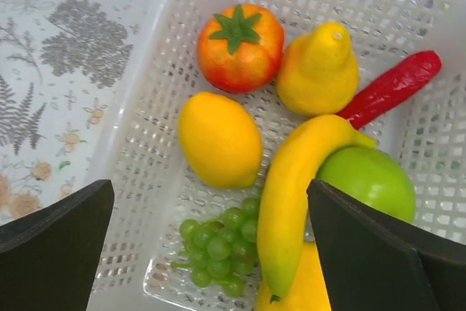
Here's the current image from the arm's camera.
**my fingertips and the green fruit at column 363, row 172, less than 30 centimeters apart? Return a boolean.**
True

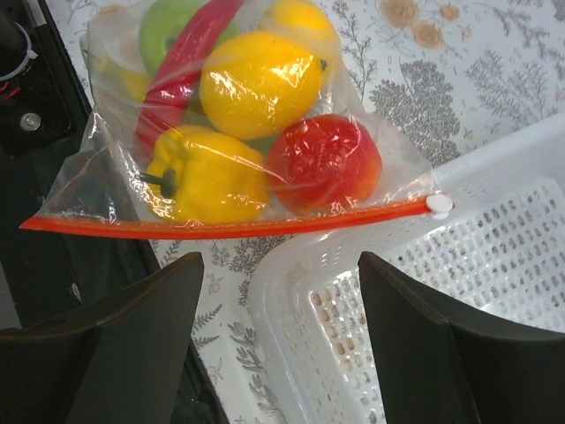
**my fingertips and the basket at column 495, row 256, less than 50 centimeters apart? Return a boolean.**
True

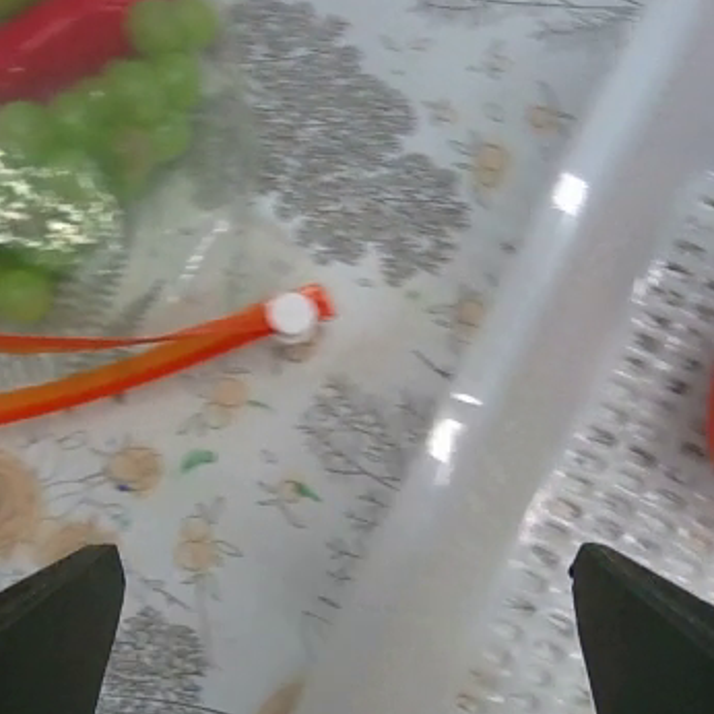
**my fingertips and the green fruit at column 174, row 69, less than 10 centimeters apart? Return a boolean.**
False

